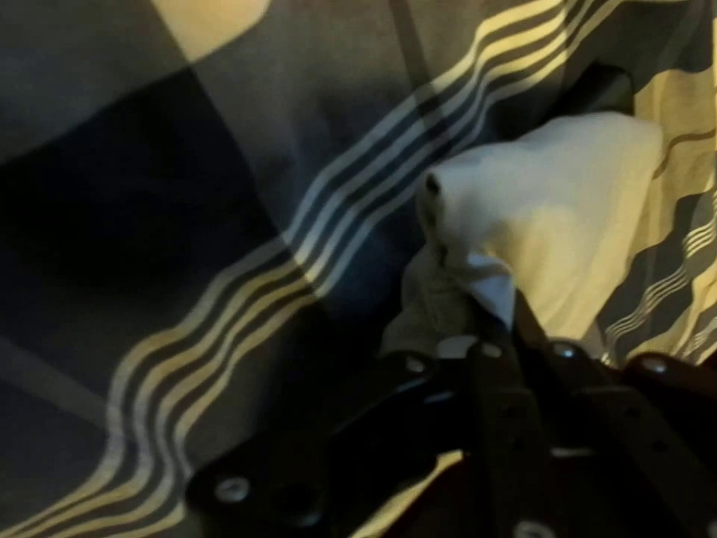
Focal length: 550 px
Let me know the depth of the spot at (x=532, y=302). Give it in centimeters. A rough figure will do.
approximately 17 centimeters

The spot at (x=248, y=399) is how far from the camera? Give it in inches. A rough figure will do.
approximately 8 inches

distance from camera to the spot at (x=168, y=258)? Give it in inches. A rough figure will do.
approximately 6 inches

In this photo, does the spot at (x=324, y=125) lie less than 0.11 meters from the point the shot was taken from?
no

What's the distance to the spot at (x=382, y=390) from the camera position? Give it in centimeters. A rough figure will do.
approximately 11 centimeters

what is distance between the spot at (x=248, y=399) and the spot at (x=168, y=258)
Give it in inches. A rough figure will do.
approximately 3 inches

